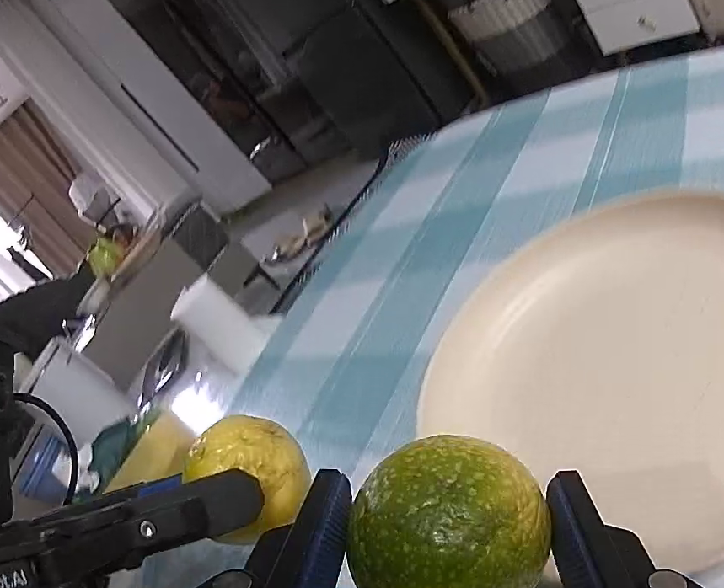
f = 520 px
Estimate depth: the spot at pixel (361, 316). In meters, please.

From where the picture was taken, the spot at pixel (361, 316) is about 0.378 meters away.

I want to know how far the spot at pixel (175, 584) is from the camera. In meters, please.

The spot at pixel (175, 584) appears at a camera distance of 0.311 meters.

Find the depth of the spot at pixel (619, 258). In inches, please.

The z-distance from the camera to the spot at pixel (619, 258) is 9.5 inches.

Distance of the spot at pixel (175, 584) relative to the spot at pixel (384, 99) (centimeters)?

The Euclidean distance from the spot at pixel (384, 99) to the spot at pixel (175, 584) measures 206.2 centimeters.

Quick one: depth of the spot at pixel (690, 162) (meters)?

Looking through the camera, the spot at pixel (690, 162) is about 0.276 meters away.

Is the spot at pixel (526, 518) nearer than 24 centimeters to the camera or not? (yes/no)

Yes

